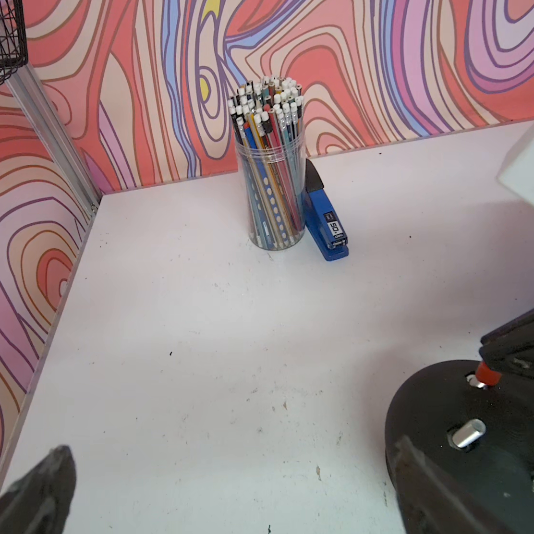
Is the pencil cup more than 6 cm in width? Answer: yep
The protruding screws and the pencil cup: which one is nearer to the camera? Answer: the protruding screws
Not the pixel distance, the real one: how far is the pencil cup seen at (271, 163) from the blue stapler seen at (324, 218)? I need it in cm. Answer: 11.1 cm
